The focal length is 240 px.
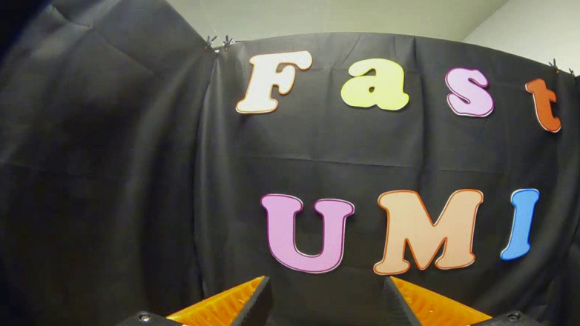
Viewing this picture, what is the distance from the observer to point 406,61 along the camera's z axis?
773mm

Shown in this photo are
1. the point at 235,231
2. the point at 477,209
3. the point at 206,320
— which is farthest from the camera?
the point at 235,231

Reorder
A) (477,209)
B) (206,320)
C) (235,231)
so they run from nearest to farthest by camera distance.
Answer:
1. (206,320)
2. (477,209)
3. (235,231)

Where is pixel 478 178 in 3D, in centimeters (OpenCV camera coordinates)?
(64.2, 5.5, 62.4)

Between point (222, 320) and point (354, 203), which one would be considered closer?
point (222, 320)

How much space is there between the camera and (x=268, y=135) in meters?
0.883

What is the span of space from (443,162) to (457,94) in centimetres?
32.5

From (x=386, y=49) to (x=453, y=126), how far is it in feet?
1.481

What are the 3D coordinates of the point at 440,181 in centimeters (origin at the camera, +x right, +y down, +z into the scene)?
(48.8, 6.8, 66.1)

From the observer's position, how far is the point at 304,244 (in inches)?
30.11

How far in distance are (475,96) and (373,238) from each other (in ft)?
2.403

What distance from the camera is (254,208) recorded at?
0.855 metres

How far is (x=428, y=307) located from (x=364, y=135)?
2.436ft

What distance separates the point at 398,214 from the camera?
2.190 ft

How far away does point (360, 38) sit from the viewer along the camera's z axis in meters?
0.863

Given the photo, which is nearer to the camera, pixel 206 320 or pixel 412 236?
pixel 206 320

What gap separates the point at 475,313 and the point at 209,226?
3.147ft

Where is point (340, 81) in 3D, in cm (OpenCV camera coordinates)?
(18.0, -35.3, 84.1)

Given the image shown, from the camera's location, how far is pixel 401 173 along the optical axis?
707mm

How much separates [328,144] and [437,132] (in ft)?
1.284

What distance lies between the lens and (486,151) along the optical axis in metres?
0.631

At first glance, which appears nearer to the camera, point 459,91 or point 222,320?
point 222,320

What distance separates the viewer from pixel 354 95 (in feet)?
2.671
